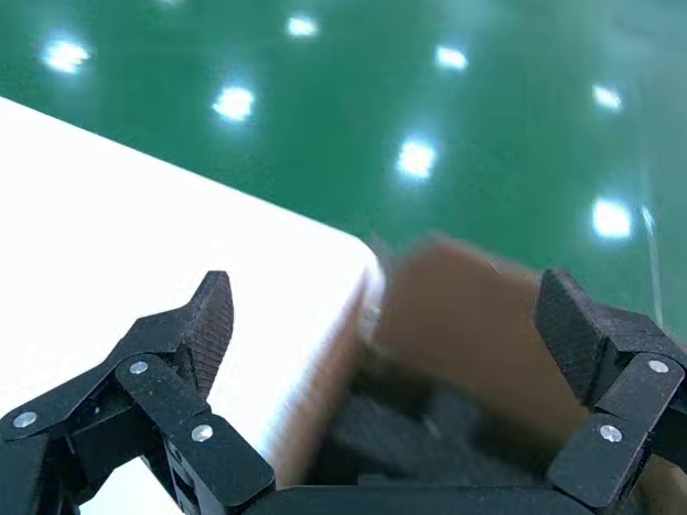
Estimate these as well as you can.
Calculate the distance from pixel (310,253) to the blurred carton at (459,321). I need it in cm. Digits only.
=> 22.2
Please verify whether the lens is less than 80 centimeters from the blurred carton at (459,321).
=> yes
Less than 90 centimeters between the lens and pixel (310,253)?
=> yes
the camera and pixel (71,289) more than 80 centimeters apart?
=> no
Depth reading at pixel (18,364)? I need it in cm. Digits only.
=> 44.1
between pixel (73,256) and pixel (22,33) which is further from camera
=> pixel (22,33)
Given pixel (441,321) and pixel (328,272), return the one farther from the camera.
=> pixel (328,272)
